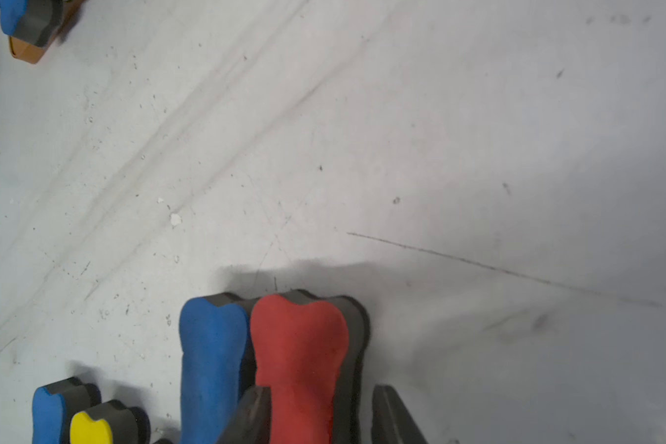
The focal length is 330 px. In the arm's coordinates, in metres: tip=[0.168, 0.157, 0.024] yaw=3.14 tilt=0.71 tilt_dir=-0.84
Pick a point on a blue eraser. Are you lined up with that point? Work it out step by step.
Blue eraser: at (216, 317)
Where the gripper would land if lowered vertically: (322, 405)
Offset right in the picture ≈ -0.038 m
Offset up in the picture ≈ 0.020 m
Picture right, in the arm's axes = (cos(yaw), sin(yaw)) = (cos(3.14), sin(3.14)) = (-1.000, 0.002)
Picture up, in the arm's axes = (-sin(yaw), cos(yaw)) = (-0.002, -1.000)
Move = offset right × picture right + offset up × picture up = -0.038 × (-1.000, 0.002) + 0.020 × (-0.002, -1.000) = (0.038, -0.020) m
Target = tip + move = (0.168, 0.157) + (0.038, -0.020) = (0.206, 0.137) m
Distance to move = √(0.038² + (-0.020)²) = 0.043 m
Lined up (within 0.02 m)? 0.043 ≥ 0.02, so no
